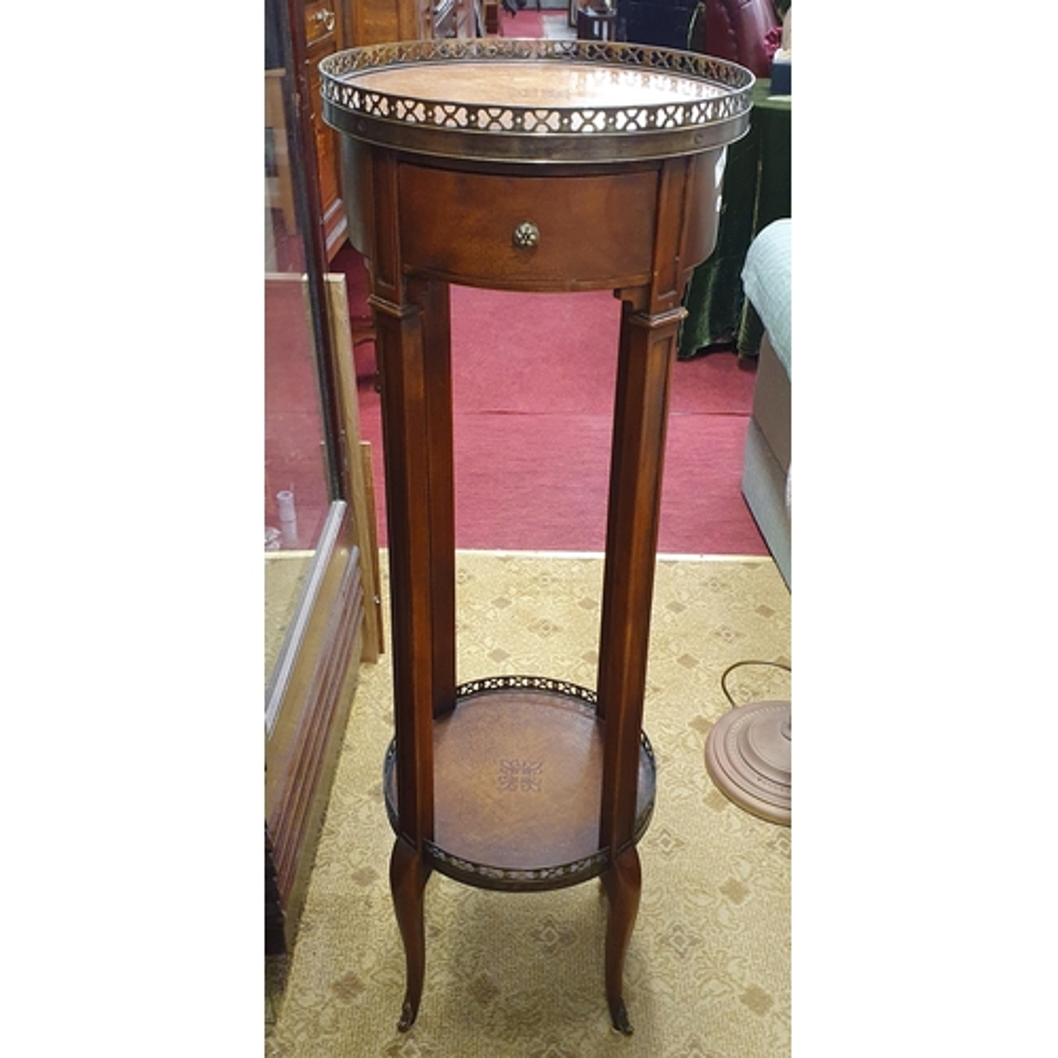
max dimension of the stand foot seen at (x=409, y=923):
0.17 meters.
distance between the stand foot seen at (x=409, y=923) and the round wooden top seen at (x=536, y=98):
0.75 meters.
the wooden furniture leg seen at (x=417, y=585) overall length:
0.65 meters.
